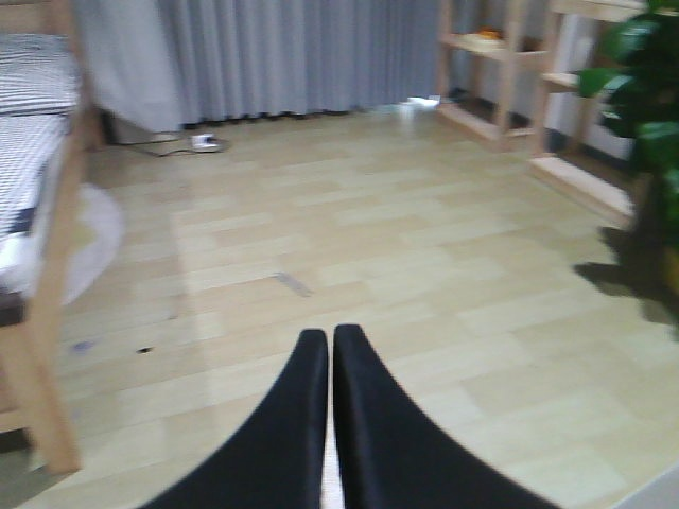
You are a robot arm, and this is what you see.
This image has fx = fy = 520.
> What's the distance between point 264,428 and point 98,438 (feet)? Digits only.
4.3
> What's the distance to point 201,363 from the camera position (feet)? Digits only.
4.7
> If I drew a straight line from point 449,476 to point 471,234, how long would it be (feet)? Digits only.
6.8
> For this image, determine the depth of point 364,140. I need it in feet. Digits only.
9.8
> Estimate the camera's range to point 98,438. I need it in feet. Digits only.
4.0
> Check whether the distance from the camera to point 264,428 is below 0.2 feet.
No.
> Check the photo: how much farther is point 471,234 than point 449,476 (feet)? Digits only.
6.5
